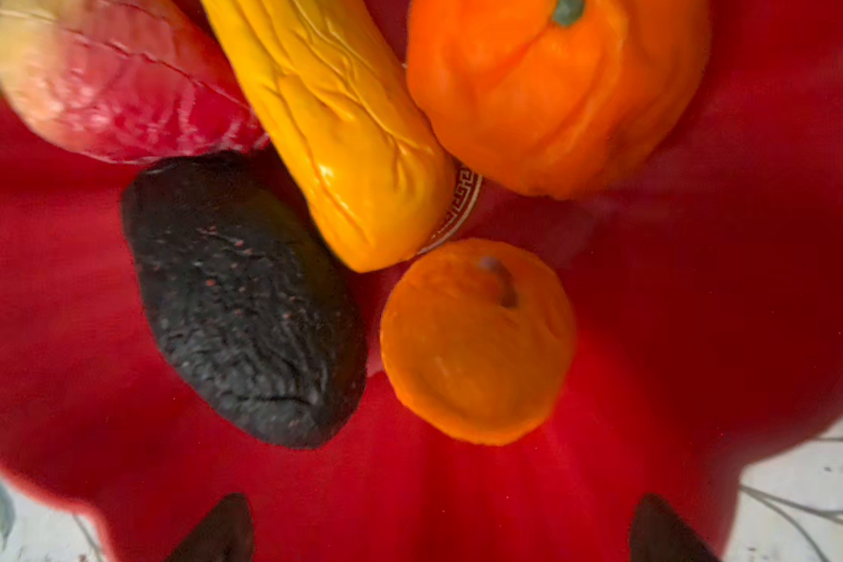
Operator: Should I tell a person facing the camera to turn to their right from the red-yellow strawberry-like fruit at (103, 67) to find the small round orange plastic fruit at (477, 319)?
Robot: No
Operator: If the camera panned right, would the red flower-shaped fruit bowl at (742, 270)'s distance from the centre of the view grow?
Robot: No
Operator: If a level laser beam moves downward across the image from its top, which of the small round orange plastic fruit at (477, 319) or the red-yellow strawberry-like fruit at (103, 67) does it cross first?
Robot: The red-yellow strawberry-like fruit
